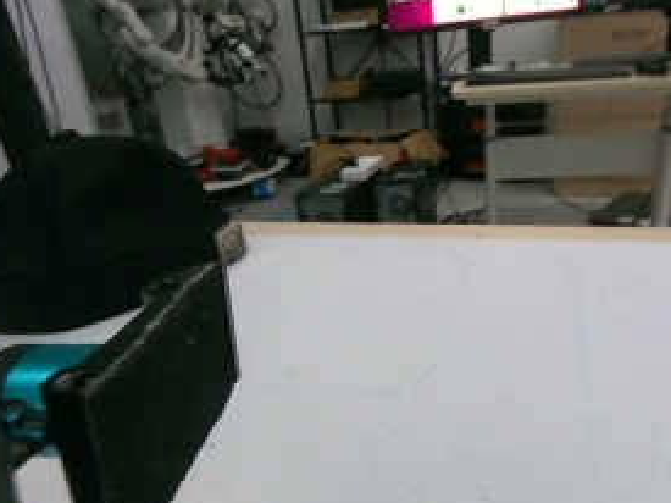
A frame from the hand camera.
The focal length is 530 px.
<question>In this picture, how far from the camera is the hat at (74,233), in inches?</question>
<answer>About 14.3 in</answer>
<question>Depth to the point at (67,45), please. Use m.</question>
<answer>About 2.265 m</answer>
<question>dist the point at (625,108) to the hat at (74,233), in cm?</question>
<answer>About 245.9 cm</answer>
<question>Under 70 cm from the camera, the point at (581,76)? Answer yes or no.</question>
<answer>No</answer>
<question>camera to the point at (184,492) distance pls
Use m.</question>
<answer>About 0.210 m</answer>
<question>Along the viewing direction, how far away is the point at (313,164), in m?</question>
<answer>About 2.825 m</answer>
